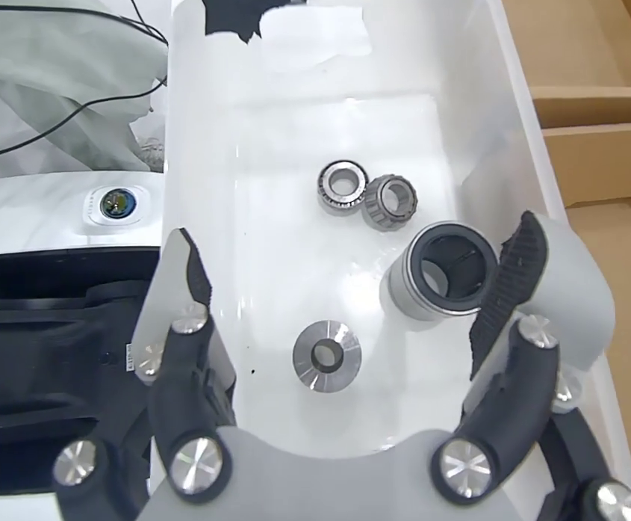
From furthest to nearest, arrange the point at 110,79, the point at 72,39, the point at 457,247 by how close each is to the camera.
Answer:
the point at 110,79, the point at 72,39, the point at 457,247

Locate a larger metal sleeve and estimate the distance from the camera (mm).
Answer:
(443, 279), 237 mm

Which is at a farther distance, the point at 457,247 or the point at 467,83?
the point at 467,83

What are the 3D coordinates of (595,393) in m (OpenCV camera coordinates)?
(0.121, 0.059, 0.147)

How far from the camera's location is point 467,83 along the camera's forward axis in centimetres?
23.3

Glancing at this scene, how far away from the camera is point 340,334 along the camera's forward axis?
203mm

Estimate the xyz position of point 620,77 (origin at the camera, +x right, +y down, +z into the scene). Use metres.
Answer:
(0.271, -0.161, 0.270)

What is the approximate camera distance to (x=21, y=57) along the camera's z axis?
45.0cm

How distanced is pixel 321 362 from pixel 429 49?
0.229 meters

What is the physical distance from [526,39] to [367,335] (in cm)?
29.6

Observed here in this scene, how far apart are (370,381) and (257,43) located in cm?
23.9

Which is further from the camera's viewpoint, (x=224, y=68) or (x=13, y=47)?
(x=13, y=47)

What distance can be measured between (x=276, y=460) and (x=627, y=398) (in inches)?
10.98

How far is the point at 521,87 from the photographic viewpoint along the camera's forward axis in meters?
0.176

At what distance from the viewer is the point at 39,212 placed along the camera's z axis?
0.540m

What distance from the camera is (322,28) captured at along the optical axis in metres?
0.220

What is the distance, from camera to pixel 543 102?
20.0 cm

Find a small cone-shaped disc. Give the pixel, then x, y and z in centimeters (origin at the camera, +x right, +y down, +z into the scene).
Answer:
(328,357), at (0.6, 5.2, 19.9)

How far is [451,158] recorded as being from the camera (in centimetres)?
26.8
